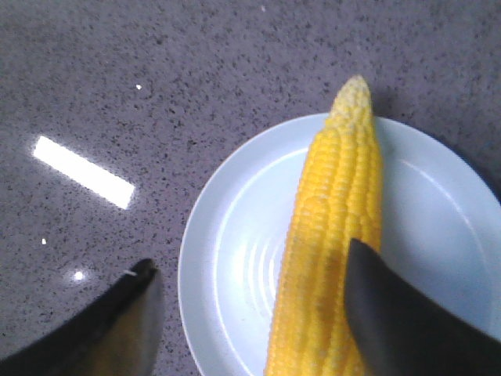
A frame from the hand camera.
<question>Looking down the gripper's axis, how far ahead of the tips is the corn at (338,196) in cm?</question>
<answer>7.0 centimetres</answer>
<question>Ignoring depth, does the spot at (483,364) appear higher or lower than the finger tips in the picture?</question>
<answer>Lower</answer>
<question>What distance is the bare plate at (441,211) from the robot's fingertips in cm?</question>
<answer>12.8 centimetres</answer>
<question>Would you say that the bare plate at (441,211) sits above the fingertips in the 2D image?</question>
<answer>Yes</answer>
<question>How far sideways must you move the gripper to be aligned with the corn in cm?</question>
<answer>Right by 3.9 centimetres</answer>
